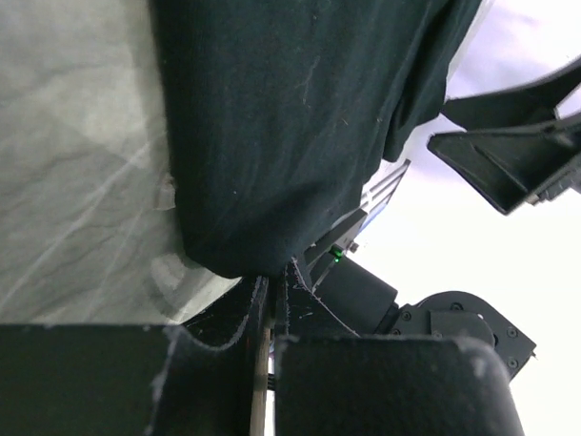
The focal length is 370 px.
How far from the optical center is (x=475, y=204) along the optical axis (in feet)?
1.588

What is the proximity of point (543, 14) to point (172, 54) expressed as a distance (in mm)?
467

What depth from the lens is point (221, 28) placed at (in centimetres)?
7.2

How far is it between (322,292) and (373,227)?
32.8cm

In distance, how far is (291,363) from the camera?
0.103ft

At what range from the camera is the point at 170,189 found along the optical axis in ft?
0.306

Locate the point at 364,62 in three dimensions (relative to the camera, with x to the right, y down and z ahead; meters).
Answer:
(0.030, -0.063, 0.150)

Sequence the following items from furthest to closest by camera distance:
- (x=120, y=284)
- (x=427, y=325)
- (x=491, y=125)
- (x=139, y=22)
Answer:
1. (x=491, y=125)
2. (x=427, y=325)
3. (x=120, y=284)
4. (x=139, y=22)

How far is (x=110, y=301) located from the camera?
9.8 centimetres

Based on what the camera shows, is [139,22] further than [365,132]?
No

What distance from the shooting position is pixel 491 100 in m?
0.322

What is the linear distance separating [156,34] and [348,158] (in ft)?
0.459

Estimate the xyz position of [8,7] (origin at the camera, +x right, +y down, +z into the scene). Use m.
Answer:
(-0.035, -0.026, 0.045)

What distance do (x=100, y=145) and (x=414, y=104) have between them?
0.216 m

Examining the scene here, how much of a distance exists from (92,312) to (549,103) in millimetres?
360

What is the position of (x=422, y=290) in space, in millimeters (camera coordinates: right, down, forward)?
(198, 109, 558)

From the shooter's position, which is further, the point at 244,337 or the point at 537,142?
the point at 537,142

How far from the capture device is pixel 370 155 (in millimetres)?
238

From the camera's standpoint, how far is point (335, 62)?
12.7 cm

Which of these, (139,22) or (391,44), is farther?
(391,44)

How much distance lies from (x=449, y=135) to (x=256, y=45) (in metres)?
0.232

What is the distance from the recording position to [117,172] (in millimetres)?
75

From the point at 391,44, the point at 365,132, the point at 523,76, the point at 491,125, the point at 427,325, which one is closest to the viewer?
the point at 391,44
